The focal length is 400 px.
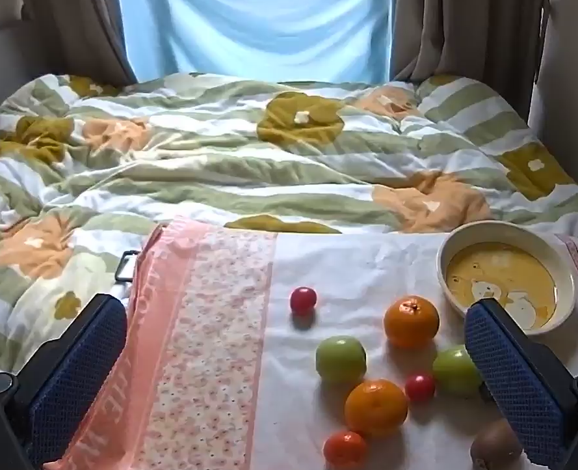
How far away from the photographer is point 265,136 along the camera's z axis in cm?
110.8

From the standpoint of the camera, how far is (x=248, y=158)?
3.336 ft

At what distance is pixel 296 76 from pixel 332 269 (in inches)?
50.46

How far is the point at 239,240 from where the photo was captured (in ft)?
1.860

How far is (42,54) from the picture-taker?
133.2 centimetres

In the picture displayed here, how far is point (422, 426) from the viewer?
0.353 metres

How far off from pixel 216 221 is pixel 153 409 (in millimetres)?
561

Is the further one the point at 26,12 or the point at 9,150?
the point at 26,12

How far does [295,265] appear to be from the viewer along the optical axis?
53.0cm

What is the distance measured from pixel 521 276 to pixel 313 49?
1.349 metres

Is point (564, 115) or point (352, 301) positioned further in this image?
point (564, 115)

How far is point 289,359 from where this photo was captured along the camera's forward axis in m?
0.425

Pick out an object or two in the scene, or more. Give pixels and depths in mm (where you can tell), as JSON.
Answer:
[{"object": "flowered quilt", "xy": [235, 158], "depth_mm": 1014}, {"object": "pink floral band", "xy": [196, 366]}, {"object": "yellow duck-print bowl", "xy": [506, 286], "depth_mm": 468}]

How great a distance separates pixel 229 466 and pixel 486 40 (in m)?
1.531

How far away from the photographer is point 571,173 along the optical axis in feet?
3.757

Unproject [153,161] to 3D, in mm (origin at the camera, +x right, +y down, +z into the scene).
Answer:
(-365, -190, 1017)

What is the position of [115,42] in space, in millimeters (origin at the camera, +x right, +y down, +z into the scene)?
(-730, -773, 1406)

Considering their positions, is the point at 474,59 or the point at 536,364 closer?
the point at 536,364
